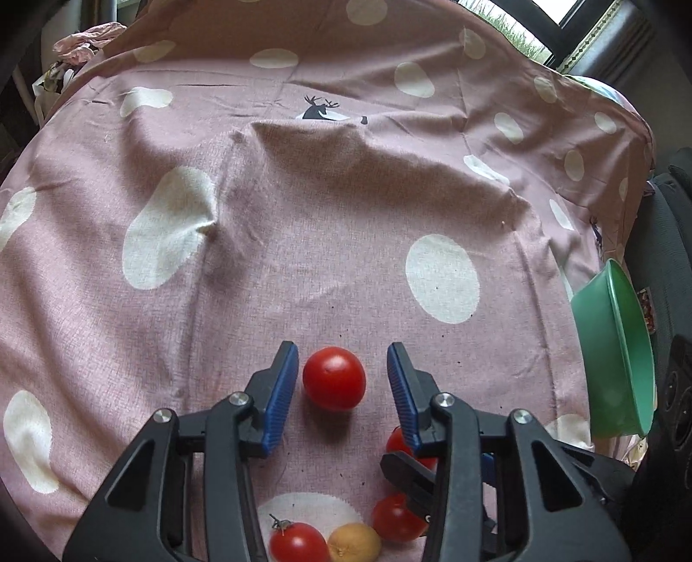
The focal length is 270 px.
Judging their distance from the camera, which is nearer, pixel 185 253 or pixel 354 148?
pixel 185 253

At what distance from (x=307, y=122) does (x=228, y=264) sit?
118 millimetres

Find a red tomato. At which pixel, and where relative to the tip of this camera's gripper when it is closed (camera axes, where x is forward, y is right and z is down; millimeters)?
(333, 378), offset (-22, -6, 6)

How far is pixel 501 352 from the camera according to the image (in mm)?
170

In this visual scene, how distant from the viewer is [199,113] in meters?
0.178

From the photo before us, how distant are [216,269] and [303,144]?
10.5 cm

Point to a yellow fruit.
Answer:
(354, 542)

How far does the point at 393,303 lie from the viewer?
0.161 meters

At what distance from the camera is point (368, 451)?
0.387 feet

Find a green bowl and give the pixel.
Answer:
(618, 359)

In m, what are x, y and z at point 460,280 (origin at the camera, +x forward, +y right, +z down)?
(0.187, 0.085, -0.002)

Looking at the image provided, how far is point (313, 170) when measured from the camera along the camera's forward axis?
167mm

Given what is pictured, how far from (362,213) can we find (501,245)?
137 mm

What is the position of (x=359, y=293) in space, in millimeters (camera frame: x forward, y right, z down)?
(156, 7, 6)

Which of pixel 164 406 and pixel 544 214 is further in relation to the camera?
pixel 544 214

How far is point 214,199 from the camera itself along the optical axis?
0.113 metres

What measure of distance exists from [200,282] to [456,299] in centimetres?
16.1

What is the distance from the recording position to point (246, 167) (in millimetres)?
136

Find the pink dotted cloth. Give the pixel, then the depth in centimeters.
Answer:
(302,259), 15.4 centimeters

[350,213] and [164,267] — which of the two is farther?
[350,213]

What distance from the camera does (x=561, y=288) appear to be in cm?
18.5
